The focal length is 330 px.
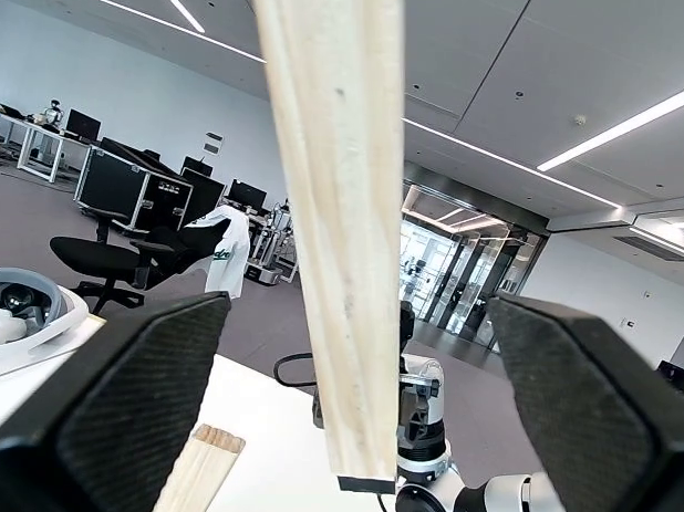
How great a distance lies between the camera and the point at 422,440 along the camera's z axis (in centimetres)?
37.6

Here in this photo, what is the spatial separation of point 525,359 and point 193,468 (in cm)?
47.4

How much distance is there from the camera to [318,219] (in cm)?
8.7

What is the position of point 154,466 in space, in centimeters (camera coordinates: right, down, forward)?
(-3.6, 4.1, 6.3)

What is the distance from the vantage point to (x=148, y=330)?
0.210 ft

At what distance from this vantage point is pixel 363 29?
7.0 cm

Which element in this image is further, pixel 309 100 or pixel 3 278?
pixel 3 278

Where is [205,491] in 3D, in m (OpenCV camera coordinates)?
(-0.171, 0.295, 0.406)

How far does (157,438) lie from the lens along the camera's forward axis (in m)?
0.065

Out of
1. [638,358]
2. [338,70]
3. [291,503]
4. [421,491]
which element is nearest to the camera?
[638,358]

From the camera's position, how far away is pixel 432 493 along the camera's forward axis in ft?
1.233

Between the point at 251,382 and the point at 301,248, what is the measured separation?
734 mm

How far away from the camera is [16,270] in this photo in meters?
0.627

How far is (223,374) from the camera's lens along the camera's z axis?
2.391 ft

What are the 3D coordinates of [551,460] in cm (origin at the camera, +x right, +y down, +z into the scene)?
(4.2, 4.1, 6.2)

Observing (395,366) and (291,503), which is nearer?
(395,366)

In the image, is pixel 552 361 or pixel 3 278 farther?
pixel 3 278

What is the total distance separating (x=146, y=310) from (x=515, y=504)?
0.418 metres

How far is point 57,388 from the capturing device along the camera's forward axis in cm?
5.1

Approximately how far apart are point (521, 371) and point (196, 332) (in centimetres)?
7.7

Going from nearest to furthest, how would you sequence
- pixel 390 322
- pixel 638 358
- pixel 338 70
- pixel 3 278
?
pixel 638 358 → pixel 338 70 → pixel 390 322 → pixel 3 278

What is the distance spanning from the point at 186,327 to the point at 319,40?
2.62 inches
